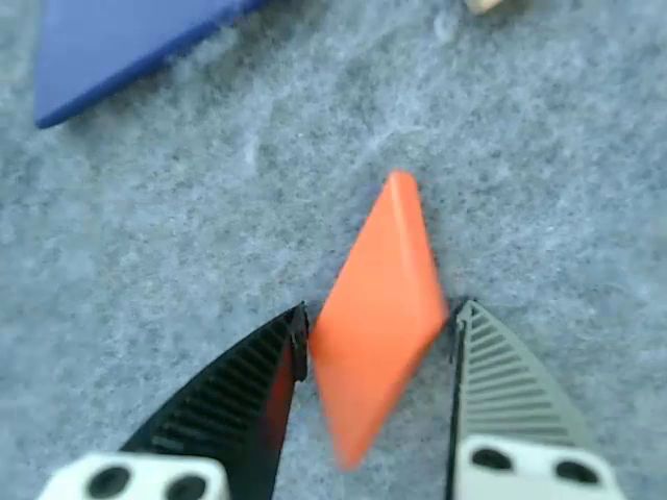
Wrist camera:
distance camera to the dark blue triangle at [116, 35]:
0.09 metres
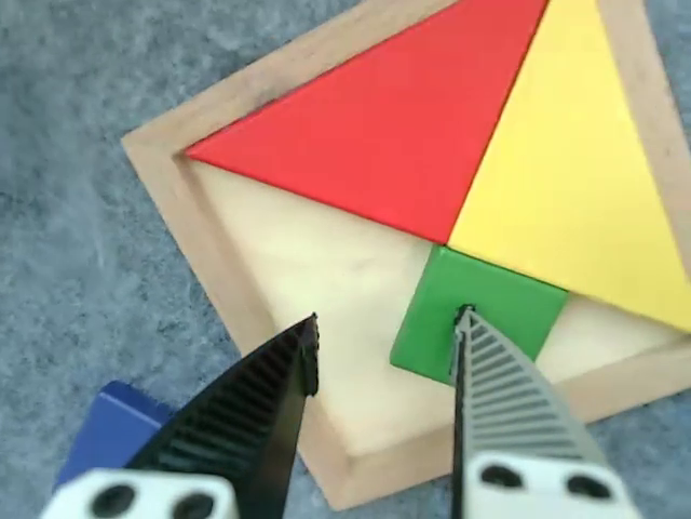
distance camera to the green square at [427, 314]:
0.13 metres
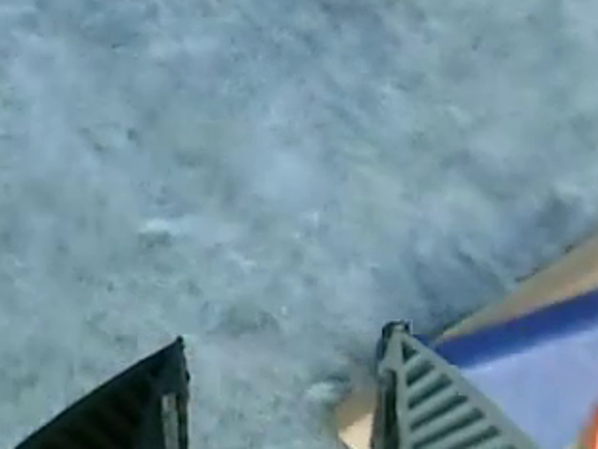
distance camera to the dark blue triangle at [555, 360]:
0.15 metres
